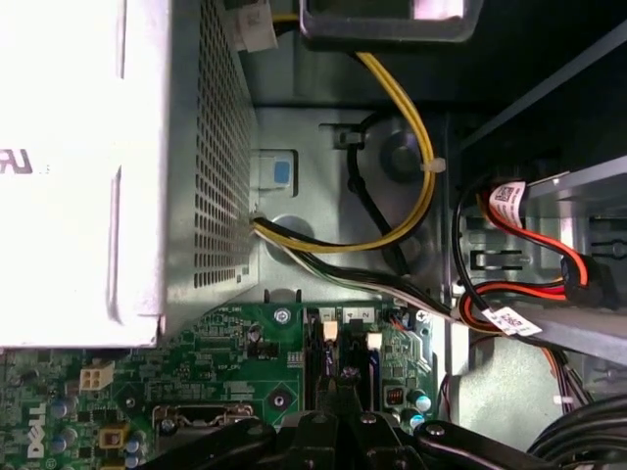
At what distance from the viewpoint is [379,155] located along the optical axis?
21.9 centimetres

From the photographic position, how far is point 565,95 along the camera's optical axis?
129mm

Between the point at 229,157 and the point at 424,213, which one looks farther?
the point at 424,213

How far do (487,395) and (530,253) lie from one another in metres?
0.08

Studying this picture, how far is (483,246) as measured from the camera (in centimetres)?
21.2

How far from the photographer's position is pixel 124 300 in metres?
0.06

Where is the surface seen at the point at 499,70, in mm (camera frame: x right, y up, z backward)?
(80, 73, -165)

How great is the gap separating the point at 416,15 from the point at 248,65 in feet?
0.39

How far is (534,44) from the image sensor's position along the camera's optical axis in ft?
0.47

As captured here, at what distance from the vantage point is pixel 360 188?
0.21 m

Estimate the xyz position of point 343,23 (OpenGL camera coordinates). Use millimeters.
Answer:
(5, 38, -67)

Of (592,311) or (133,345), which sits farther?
(592,311)

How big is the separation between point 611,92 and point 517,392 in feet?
0.56

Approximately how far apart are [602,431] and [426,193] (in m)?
0.11

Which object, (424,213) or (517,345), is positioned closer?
(424,213)

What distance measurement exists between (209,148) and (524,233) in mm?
117

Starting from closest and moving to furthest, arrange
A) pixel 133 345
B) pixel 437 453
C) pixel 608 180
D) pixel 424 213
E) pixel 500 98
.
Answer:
pixel 133 345, pixel 437 453, pixel 608 180, pixel 424 213, pixel 500 98

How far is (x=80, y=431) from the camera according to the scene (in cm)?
19.4

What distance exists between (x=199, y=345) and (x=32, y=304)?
0.480 ft

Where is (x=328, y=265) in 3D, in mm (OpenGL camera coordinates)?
(8, -13, -196)

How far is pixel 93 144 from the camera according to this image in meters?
0.06

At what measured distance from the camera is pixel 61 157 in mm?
61

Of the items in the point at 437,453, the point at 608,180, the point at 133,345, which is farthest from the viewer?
the point at 608,180
